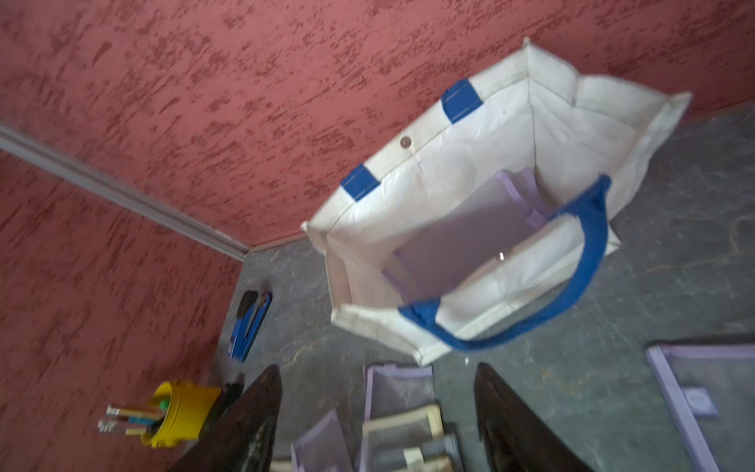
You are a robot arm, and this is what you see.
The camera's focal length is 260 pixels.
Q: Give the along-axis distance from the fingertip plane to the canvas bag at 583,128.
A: Approximately 20.4 centimeters
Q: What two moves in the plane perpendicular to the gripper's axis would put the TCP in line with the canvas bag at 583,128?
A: Right 19.9 centimeters; up 5.7 centimeters
